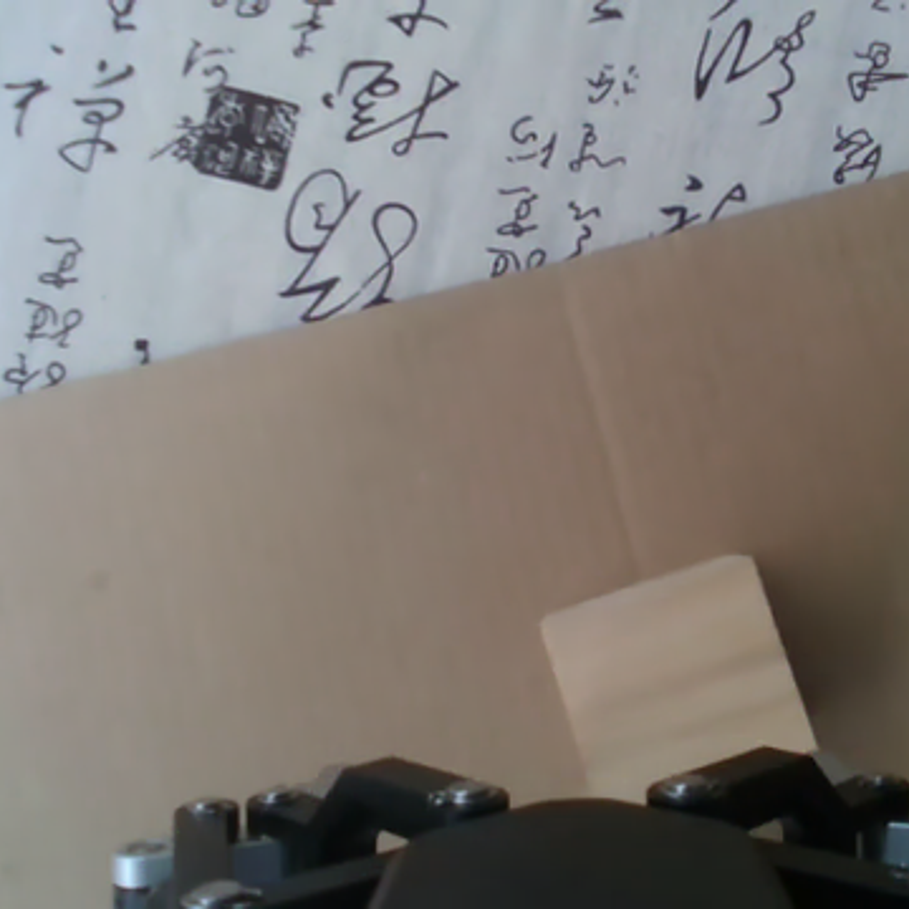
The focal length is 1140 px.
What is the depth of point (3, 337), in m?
0.378
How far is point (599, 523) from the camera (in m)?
0.366
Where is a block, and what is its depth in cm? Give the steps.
Location: (680, 670)
Edges: (566, 712), (784, 648)
Apparent size = sqrt((784 - 566)^2 + (712 - 648)^2) = 227 px
Real size: about 6.4 cm
Depth = focal length * real size / apparent size = 1140 * 6.4 / 227 = 32.1 cm
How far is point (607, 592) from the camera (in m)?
0.364
